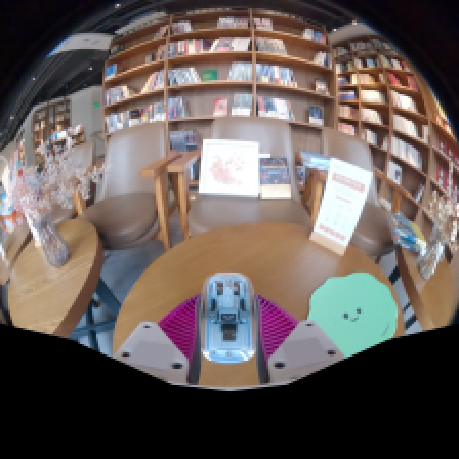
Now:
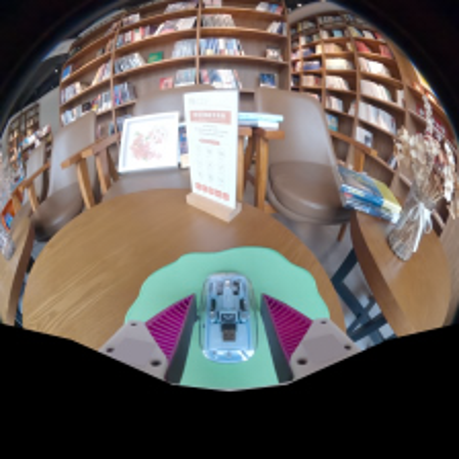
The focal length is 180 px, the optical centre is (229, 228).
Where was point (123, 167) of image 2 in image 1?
[203, 188]
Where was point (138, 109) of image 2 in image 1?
[214, 132]
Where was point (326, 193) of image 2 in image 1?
[376, 231]
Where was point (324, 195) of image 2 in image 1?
[376, 233]
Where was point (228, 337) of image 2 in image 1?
moved
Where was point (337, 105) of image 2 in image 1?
[371, 138]
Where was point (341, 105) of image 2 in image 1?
[375, 138]
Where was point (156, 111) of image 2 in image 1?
[234, 138]
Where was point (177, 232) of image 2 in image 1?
[314, 261]
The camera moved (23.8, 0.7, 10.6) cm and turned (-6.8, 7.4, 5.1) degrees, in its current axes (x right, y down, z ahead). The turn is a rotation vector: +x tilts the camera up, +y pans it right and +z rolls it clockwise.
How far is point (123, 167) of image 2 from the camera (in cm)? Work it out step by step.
In image 1: (203, 188)
Lens distortion: too large to triangulate
Estimated depth ≈ 70.1 cm
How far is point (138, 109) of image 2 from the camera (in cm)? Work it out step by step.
In image 1: (214, 132)
Lens distortion: too large to triangulate
Estimated depth ≈ 68.6 cm
